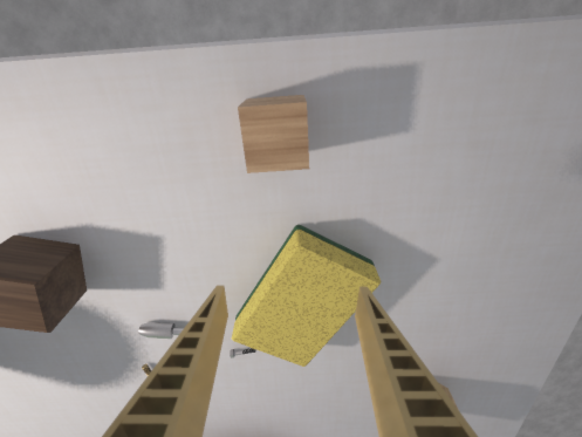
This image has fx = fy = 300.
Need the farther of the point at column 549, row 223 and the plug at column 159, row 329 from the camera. plug at column 159, row 329
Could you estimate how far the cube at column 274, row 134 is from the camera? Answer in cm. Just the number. 14.4
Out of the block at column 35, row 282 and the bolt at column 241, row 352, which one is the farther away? bolt
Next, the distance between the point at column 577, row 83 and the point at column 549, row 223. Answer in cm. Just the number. 8.8
